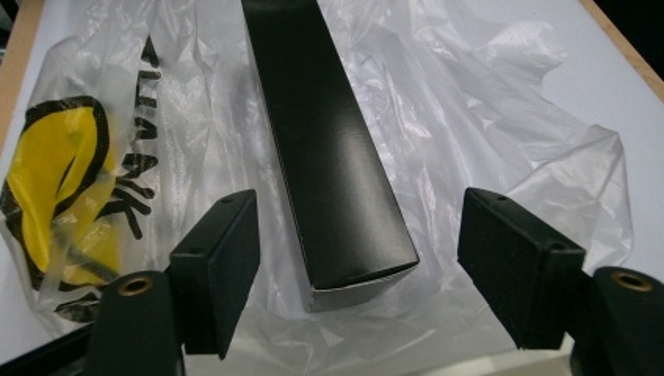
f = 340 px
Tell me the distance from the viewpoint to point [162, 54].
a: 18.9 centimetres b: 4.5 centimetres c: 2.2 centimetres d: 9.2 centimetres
a
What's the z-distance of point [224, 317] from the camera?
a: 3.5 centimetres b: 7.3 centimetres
b
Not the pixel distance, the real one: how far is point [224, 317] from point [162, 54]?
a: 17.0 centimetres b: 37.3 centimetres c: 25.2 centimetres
a
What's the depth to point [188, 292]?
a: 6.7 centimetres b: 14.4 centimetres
a
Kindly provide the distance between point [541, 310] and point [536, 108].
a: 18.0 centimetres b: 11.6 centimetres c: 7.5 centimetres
a
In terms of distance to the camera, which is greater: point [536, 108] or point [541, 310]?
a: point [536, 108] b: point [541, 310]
a
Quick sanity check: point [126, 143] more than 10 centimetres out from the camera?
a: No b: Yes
b
